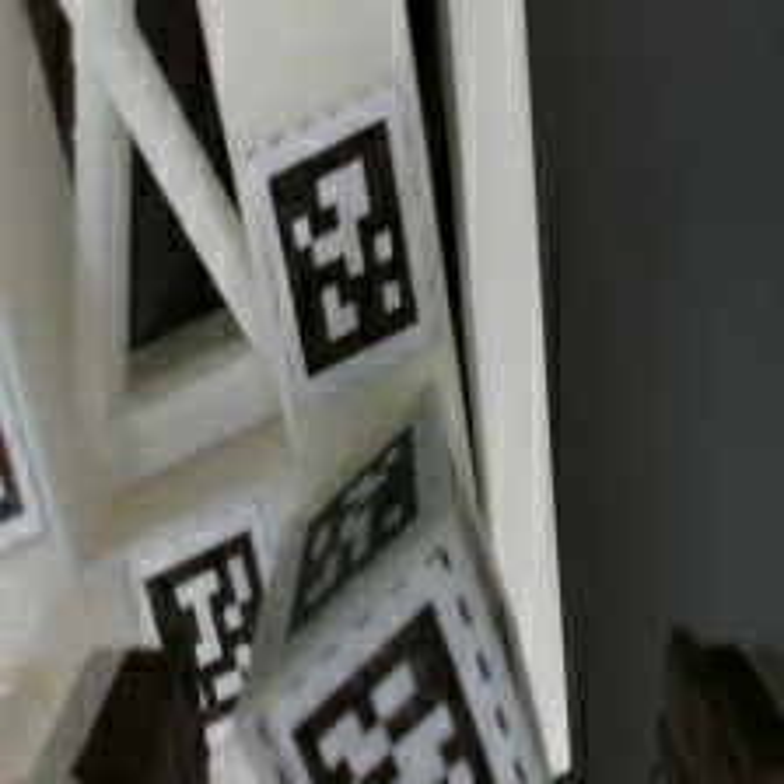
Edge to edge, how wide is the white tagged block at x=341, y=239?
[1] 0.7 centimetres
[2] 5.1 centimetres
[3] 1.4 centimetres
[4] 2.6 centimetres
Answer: 4
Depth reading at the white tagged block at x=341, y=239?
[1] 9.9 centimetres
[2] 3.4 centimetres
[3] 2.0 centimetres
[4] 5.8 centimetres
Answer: 1
